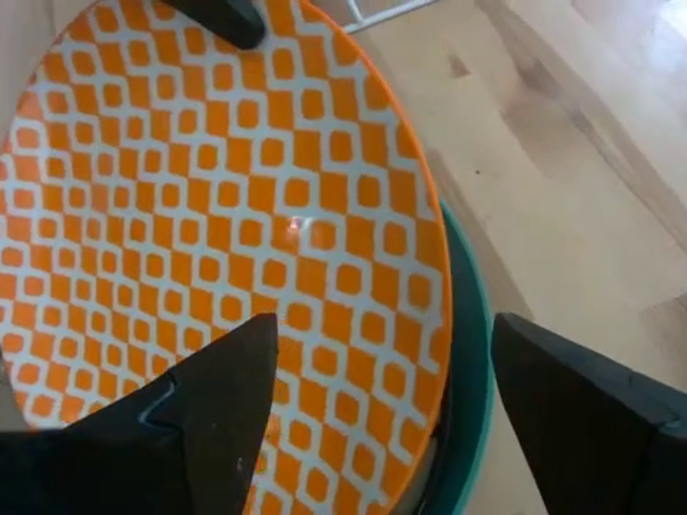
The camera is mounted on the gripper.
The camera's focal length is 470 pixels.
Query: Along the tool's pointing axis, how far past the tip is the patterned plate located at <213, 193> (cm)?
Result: 6.8
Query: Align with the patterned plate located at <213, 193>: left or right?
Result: left
